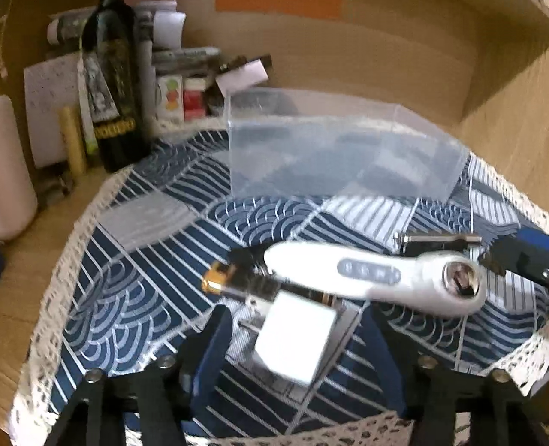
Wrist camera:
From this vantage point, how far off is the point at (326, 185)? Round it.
Approximately 24 cm.

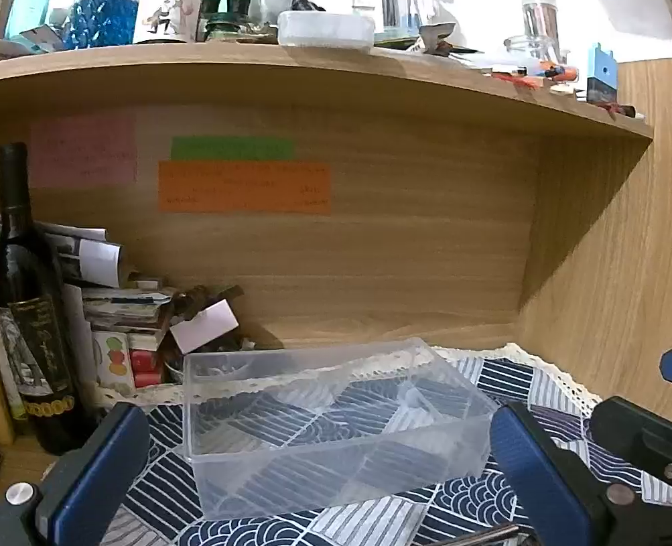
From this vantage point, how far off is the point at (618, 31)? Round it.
Approximately 38 cm.

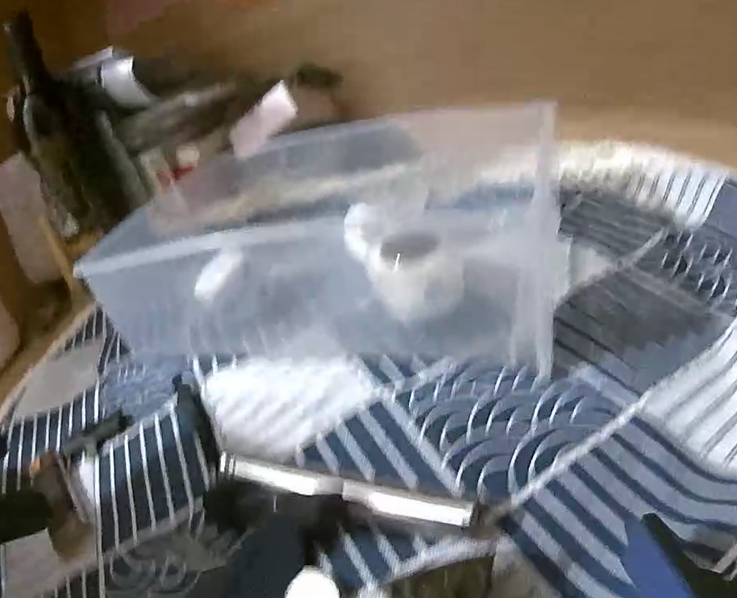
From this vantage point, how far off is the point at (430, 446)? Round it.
Approximately 18 cm.

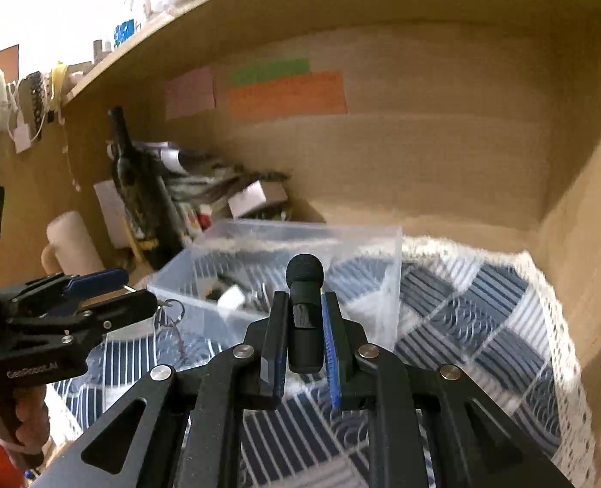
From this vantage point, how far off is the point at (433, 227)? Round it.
Approximately 38 cm.

